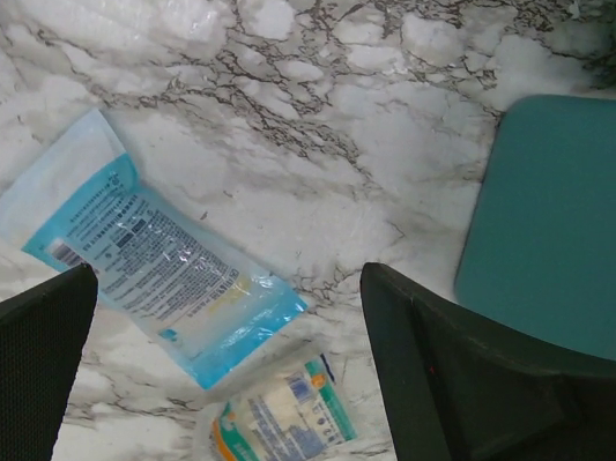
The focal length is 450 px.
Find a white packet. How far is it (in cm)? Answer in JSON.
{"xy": [80, 206], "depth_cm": 23.9}
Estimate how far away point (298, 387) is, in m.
0.297
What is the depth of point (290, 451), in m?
0.311
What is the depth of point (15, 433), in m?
0.096
